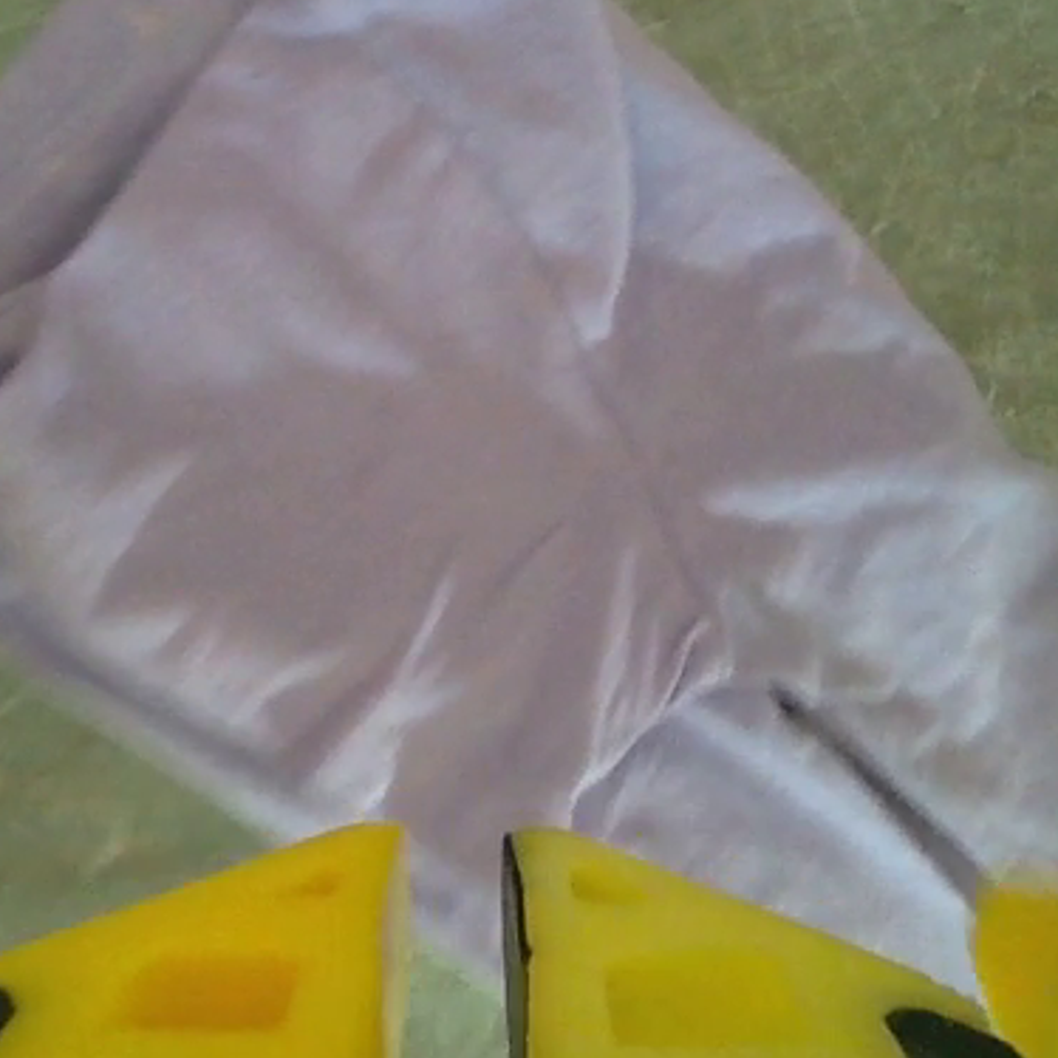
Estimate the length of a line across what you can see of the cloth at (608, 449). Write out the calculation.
Real size ≈ 20.2 cm
Edge pixels: (266, 827), (829, 207)
Size in pixels = √((829 - 266)² + (827 - 207)²) = 837 px
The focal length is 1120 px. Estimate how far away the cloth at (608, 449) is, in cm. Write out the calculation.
Distance = focal length × real size / size in pixels = 1120 × 20.2 / 837 = 27.0 cm
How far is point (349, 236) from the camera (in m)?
0.24
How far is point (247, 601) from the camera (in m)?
0.23
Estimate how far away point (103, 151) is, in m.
0.23
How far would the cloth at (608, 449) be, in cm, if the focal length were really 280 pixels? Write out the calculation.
Distance = focal length × real size / size in pixels = 280 × 20.2 / 837 = 6.8 cm
